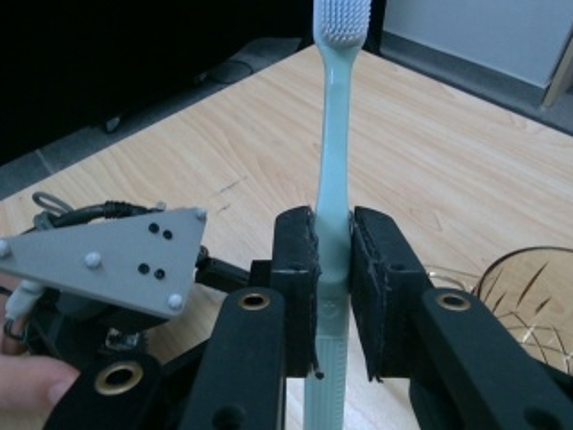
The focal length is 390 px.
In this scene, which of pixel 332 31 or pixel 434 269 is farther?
pixel 434 269

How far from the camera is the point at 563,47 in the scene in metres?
1.191

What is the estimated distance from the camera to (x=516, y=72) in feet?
4.382

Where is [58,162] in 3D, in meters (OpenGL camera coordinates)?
(-0.831, 0.193, -1.435)

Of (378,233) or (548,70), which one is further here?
(548,70)

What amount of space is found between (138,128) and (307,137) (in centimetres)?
131.1

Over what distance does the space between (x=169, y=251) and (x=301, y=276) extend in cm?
11.4

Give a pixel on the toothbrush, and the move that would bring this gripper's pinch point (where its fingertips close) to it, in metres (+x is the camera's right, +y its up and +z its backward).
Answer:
[332, 162], offset (0.000, 0.023, 0.009)

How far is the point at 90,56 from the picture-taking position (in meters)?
1.294

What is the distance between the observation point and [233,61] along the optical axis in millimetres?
1802

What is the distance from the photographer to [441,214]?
32.6cm

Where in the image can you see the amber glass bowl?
[545, 303]

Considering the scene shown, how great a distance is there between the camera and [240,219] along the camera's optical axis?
0.343 meters

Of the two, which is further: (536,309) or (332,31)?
(536,309)

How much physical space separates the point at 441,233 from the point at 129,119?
1.535 metres

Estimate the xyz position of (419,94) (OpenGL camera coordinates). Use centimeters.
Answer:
(15.5, 14.0, -44.5)

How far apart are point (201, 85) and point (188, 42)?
0.229 m

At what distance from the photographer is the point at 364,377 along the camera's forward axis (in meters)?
0.242

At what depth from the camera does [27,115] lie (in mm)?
1289
